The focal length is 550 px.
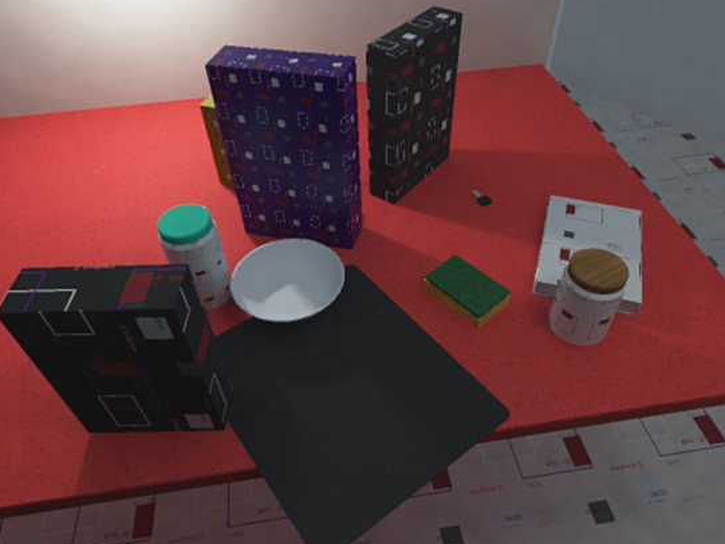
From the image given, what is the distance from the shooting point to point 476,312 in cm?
74.9

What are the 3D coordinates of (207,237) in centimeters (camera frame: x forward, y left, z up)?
(72.2, 20.5, 4.5)

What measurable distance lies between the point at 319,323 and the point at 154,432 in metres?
0.253

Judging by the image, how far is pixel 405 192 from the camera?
0.976m

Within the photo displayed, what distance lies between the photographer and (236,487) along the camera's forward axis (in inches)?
55.90

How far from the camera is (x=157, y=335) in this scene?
1.744 ft

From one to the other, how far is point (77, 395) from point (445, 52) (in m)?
0.716

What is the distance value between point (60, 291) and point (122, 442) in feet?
0.763

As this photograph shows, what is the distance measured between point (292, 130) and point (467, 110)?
55.9 cm

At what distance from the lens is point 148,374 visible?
0.579m

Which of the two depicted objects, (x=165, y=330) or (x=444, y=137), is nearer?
(x=165, y=330)

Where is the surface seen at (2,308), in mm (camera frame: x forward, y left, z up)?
(510, 335, -34)

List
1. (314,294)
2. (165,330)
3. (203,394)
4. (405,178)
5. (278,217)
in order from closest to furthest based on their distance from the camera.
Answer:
1. (165,330)
2. (203,394)
3. (314,294)
4. (278,217)
5. (405,178)

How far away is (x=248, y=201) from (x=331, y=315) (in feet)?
0.768

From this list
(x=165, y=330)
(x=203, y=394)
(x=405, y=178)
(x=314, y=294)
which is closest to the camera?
(x=165, y=330)

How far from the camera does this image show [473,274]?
0.800 meters

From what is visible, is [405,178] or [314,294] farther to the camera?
[405,178]

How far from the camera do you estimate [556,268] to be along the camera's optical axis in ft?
2.641

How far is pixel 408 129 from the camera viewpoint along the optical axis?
887 mm

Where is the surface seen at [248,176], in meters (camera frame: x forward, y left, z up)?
(0.829, 0.172, 0.145)

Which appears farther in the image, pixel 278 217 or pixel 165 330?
pixel 278 217

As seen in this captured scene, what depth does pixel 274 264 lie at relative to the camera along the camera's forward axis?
2.754 feet

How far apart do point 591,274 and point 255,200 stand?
50.1 cm
